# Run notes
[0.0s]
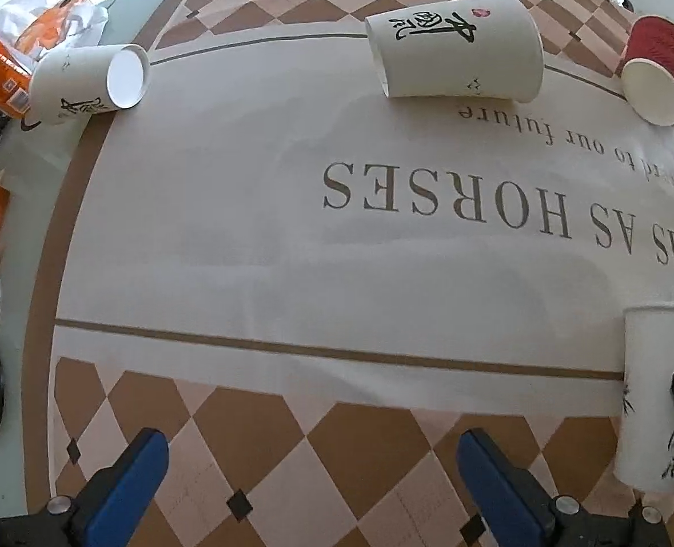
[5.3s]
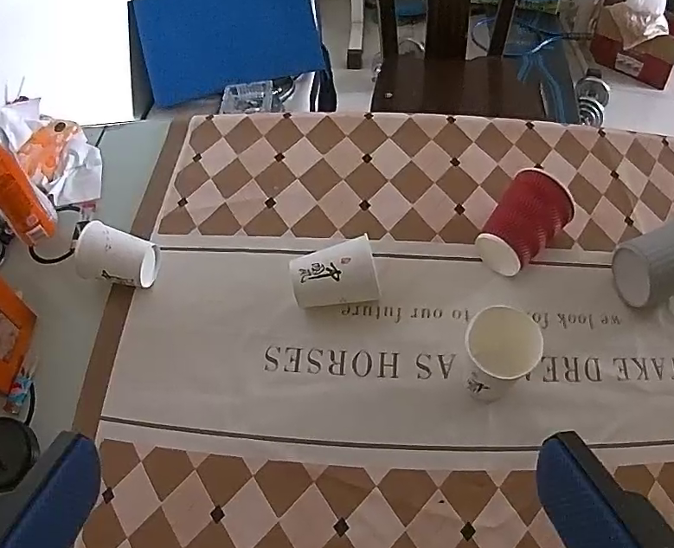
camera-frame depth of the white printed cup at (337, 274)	53.8 centimeters.
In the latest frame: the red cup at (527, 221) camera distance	55.4 centimeters.
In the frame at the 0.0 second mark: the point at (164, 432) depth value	15.3 centimeters.
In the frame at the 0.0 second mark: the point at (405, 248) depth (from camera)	16.9 centimeters.
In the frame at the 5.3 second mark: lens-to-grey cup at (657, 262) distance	50.9 centimeters.
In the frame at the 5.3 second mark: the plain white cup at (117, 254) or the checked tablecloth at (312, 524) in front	The checked tablecloth.
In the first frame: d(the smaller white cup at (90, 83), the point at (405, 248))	23.9 centimeters.
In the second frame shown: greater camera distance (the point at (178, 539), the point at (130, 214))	The point at (130, 214).
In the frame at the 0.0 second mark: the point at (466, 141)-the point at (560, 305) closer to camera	The point at (560, 305).
